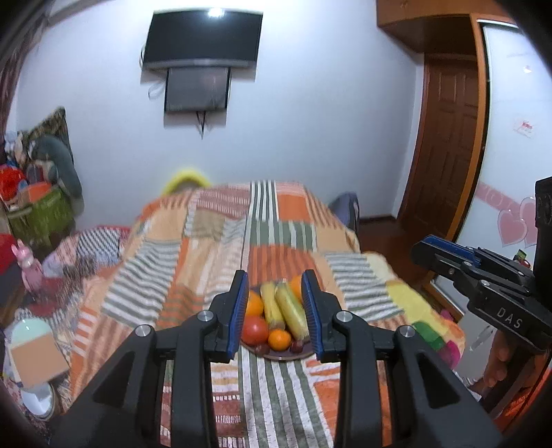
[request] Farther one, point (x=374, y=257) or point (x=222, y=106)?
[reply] point (x=222, y=106)
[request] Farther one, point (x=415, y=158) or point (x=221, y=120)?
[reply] point (x=415, y=158)
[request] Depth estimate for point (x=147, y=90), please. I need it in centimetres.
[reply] 95.8
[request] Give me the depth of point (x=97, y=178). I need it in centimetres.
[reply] 106.2
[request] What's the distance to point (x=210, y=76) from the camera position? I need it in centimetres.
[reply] 100.3
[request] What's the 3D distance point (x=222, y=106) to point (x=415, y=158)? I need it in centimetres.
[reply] 191.3
